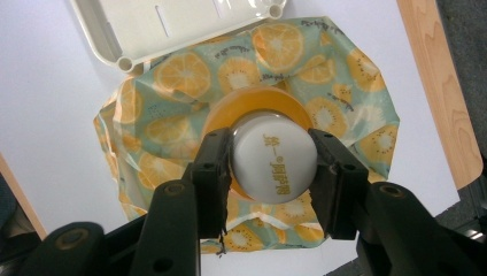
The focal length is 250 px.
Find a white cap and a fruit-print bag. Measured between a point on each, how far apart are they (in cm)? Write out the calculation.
White cap: at (275, 155), depth ~ 8.8 cm
Fruit-print bag: at (294, 54), depth ~ 24.0 cm
Gap across the image ~ 9.4 cm
Depth gap = 24.0 - 8.8 = 15.2 cm
Straight-line distance = sqrt(gap across the image**2 + depth gap**2) = sqrt(9.4**2 + 15.2**2) = 17.9 cm
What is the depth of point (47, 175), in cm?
27.5
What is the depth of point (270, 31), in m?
0.242
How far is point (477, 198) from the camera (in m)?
1.083
